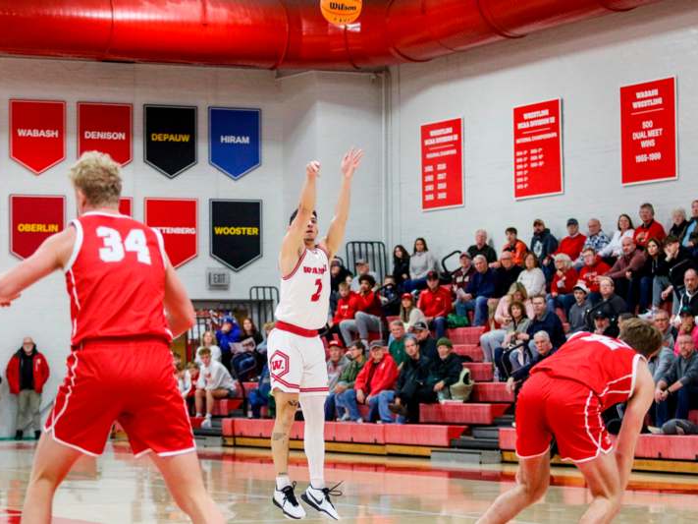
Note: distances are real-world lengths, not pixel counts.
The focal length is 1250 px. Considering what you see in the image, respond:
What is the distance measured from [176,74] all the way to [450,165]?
21.3 feet

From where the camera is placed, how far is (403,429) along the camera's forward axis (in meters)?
18.1

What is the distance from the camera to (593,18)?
840 inches

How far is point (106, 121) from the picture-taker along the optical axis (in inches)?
1033

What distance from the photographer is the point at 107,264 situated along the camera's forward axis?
5199 mm

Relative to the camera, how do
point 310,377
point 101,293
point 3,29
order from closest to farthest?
point 101,293, point 310,377, point 3,29

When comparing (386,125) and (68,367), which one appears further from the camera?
(386,125)

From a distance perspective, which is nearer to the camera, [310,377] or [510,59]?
[310,377]

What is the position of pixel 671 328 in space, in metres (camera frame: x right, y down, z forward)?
(4.21, 0.87, 16.31)

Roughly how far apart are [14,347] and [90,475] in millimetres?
11977

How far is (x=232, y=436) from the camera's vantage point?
22.1 meters

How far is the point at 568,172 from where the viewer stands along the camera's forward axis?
22002 millimetres

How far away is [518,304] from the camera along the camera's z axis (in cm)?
1855

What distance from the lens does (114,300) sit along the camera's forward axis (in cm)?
518

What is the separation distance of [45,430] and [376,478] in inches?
352

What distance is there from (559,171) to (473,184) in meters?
2.28

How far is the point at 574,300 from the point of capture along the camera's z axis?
61.3 feet

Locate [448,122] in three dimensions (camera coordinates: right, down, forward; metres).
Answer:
(1.95, -2.74, 24.59)

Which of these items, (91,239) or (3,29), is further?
(3,29)

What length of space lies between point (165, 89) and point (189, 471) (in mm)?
22140

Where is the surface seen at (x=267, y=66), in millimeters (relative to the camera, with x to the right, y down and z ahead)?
(-1604, -3845, 24600)

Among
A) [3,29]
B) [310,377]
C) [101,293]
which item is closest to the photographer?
[101,293]

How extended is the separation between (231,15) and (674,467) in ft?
43.4
